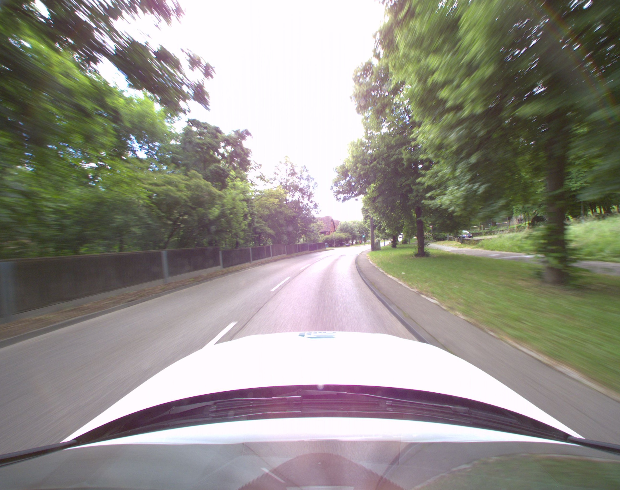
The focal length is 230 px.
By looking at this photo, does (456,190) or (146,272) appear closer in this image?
(456,190)

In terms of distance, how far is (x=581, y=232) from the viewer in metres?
13.3

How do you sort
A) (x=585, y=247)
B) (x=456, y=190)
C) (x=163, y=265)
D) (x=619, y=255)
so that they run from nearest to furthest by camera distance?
(x=456, y=190) < (x=163, y=265) < (x=619, y=255) < (x=585, y=247)

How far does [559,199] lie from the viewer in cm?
519

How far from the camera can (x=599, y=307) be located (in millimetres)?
3830

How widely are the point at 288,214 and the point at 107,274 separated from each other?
17658 mm

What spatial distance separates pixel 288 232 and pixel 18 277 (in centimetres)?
2593

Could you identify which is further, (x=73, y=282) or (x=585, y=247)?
(x=585, y=247)

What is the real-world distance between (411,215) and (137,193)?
1735 cm

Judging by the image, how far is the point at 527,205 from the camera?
212 inches

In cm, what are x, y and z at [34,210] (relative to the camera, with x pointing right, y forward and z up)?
(-798, 662, 94)

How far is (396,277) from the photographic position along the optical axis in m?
8.74

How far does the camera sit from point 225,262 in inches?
490

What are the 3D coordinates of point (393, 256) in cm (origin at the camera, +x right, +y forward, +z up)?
(563, 1644, -92)

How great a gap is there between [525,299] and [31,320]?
9300 millimetres

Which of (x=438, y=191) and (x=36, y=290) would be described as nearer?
(x=36, y=290)

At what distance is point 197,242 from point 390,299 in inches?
415

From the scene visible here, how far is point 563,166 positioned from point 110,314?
10.8 metres

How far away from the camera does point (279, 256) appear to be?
2188 centimetres

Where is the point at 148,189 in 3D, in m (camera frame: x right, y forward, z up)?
(-6.25, 8.75, 2.02)

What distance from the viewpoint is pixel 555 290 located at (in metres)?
5.07

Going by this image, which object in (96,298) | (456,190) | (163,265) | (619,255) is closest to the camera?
(96,298)

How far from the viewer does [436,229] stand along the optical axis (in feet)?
41.0
